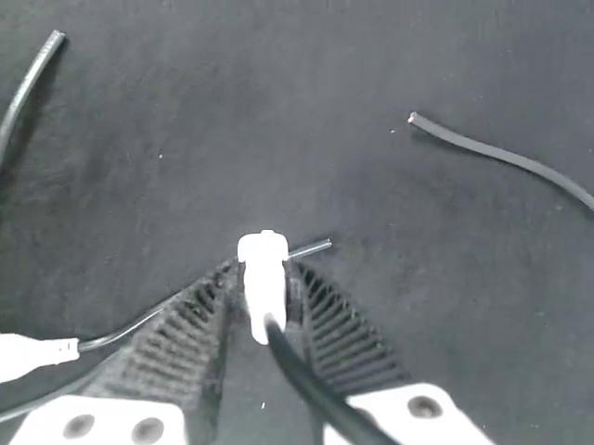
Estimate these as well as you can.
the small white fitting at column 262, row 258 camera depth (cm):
12.6
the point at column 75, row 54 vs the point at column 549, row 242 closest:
point at column 75, row 54
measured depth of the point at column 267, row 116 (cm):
19.4
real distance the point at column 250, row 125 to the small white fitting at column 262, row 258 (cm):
8.8
